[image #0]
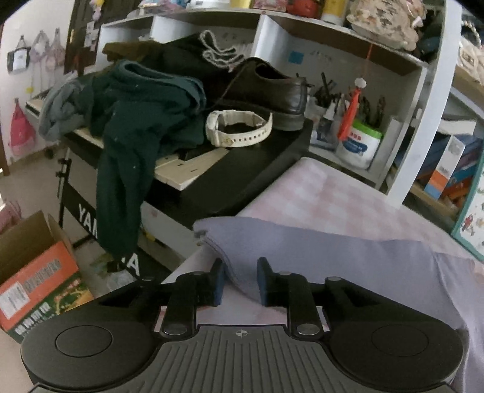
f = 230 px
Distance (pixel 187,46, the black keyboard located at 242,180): 295 mm
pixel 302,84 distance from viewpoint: 314 mm
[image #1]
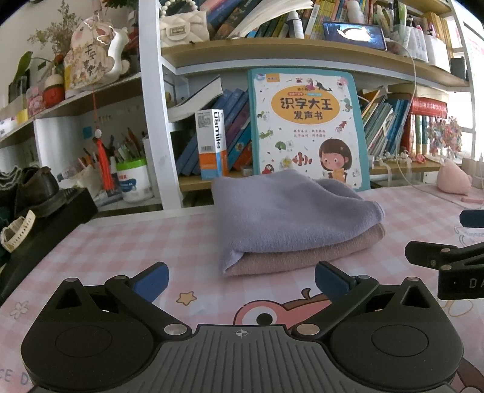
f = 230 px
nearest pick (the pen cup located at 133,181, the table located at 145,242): the table
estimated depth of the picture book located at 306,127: 428 mm
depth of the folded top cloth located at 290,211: 257 mm
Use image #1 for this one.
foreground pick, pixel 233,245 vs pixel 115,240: pixel 233,245
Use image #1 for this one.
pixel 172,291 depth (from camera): 221 mm
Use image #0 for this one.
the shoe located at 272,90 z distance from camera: 321 mm
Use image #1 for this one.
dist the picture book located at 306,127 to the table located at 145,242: 368 mm
